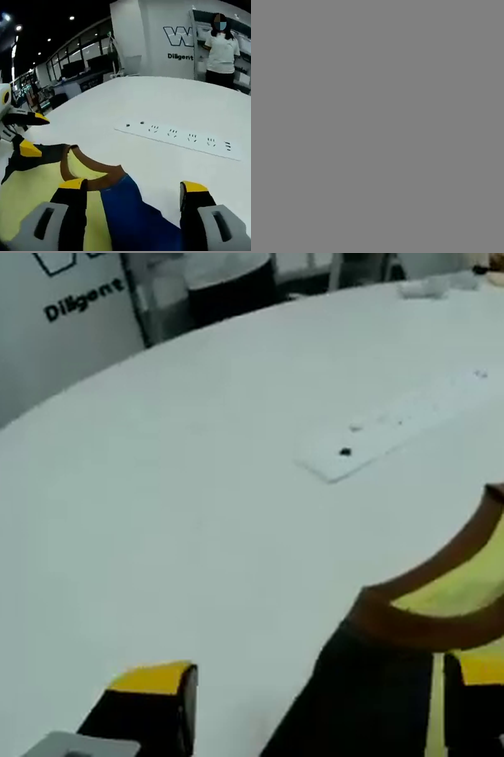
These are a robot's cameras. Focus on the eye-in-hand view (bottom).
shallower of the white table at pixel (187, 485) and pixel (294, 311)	white table at pixel (187, 485)
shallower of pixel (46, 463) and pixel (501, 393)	pixel (501, 393)
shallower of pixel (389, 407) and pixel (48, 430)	pixel (389, 407)
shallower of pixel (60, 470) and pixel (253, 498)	pixel (253, 498)
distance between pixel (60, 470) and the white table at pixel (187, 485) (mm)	200
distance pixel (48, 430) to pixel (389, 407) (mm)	502
